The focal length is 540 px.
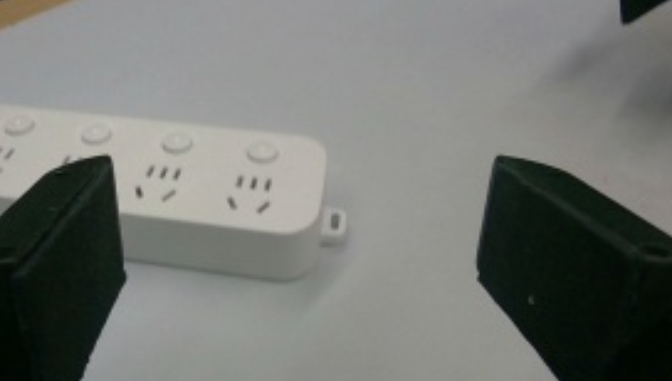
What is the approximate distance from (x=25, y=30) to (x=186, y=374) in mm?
326

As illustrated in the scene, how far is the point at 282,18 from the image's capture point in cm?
43.2

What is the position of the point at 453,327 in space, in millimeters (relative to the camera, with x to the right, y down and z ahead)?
(48, 58, 232)

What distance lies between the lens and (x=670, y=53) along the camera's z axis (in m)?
0.430

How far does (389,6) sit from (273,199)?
286 millimetres

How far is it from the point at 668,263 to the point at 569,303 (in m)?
0.017

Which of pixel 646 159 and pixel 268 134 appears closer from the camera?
pixel 268 134

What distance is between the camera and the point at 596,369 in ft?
0.281

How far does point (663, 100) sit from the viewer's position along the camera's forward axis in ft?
1.243

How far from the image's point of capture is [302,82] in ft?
1.192

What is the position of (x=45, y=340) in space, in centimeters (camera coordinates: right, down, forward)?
(-4.2, 2.2, 7.2)

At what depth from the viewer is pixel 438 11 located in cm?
46.3

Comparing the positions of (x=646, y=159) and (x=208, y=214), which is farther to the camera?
(x=646, y=159)

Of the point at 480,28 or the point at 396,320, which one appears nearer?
the point at 396,320

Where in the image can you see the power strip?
(124, 186)

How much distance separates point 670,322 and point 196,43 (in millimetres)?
369

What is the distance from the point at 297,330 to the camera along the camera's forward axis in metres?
0.223

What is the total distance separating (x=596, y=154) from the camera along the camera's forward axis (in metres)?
0.330
